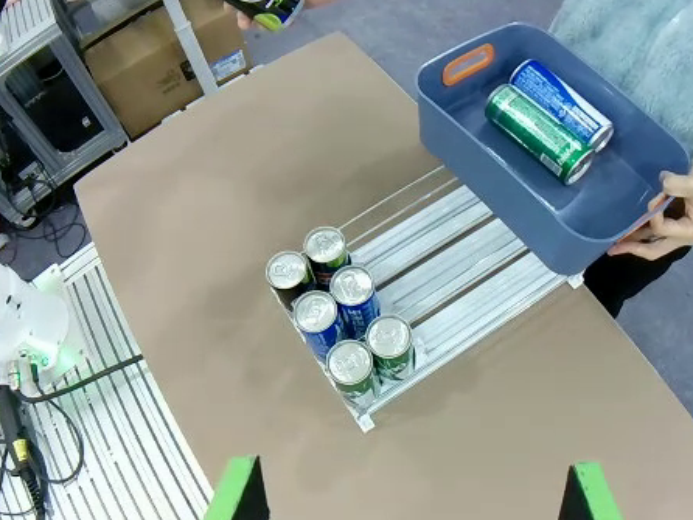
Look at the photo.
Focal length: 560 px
Question: Would the spot at pixel x=156, y=67 be more than 4000 millimetres from the camera in this shot? Yes or no?
Answer: No.

Question: Would the spot at pixel x=678, y=480 be more than 300 millimetres from the camera in this shot? Yes or no?
Answer: Yes.

Question: Would the spot at pixel x=128, y=354 be more than 560 millimetres from the camera in this shot? Yes or no?
Answer: Yes.

Question: Would the spot at pixel x=438, y=348 be more than 1400 millimetres from the camera in this shot? Yes or no?
Answer: No.

